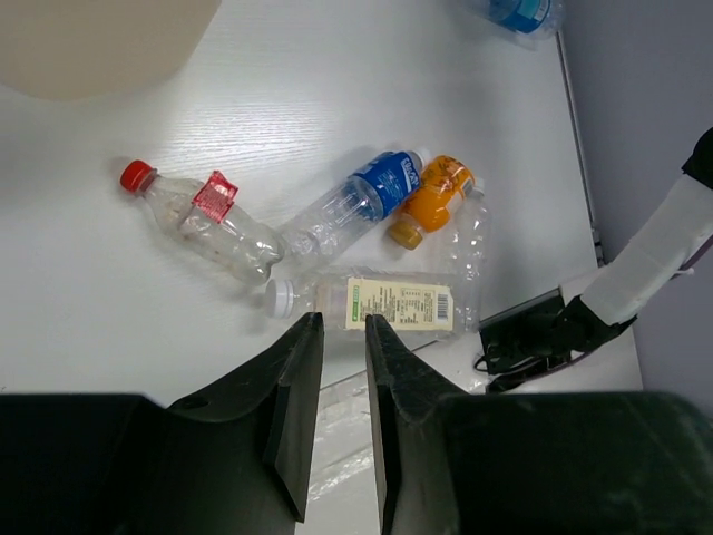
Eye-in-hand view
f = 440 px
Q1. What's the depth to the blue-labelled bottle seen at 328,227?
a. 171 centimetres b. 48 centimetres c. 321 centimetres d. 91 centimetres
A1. b

